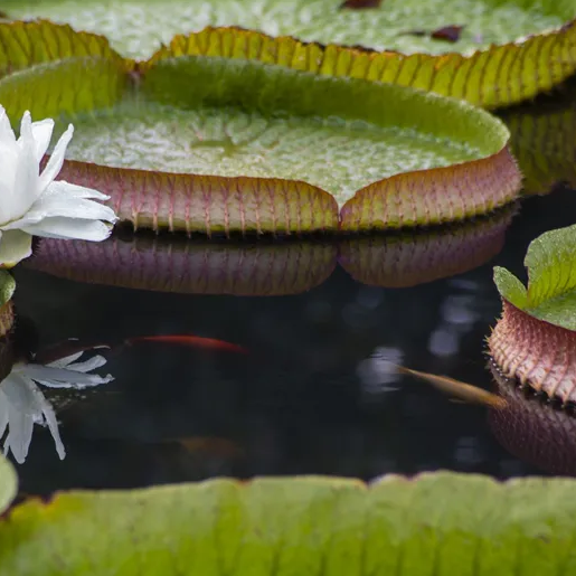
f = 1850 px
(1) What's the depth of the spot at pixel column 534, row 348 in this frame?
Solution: 195 centimeters
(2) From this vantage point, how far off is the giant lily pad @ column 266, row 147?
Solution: 251 centimeters
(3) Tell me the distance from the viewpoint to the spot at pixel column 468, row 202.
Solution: 236 centimeters
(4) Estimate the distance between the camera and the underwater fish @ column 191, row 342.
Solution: 206 centimeters
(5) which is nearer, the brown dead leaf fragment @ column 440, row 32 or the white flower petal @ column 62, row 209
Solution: the white flower petal
